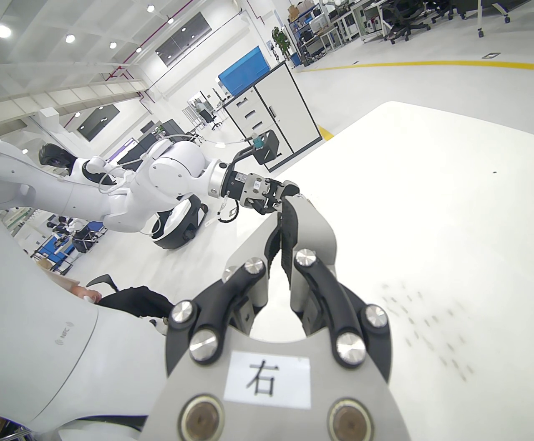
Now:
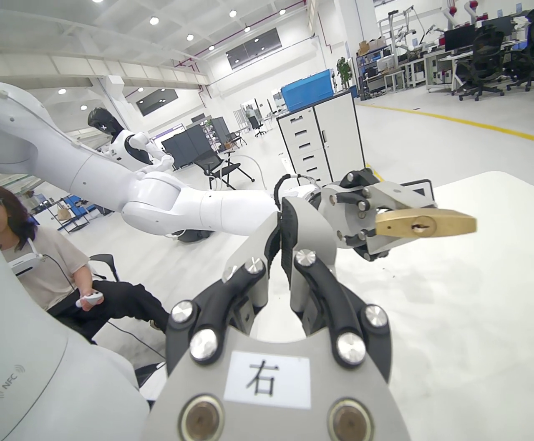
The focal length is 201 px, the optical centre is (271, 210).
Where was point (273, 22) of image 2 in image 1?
[195, 6]
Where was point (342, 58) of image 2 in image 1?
[275, 28]
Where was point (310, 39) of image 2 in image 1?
[238, 15]
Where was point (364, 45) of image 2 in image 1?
[293, 9]
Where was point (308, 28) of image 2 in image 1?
[233, 4]
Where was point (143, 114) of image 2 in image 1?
[89, 139]
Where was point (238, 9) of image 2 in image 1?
[154, 3]
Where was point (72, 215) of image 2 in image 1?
[53, 263]
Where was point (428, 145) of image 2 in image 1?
[370, 95]
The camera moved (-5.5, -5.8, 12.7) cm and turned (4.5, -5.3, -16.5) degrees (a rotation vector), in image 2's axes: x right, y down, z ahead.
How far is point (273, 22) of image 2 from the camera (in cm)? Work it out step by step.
Same point in image 1: (195, 6)
Lens distortion: too large to triangulate
Depth by eye ≈ 565.6 cm
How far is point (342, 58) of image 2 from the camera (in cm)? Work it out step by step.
Same point in image 1: (275, 28)
Lens distortion: too large to triangulate
Depth by eye ≈ 567.1 cm
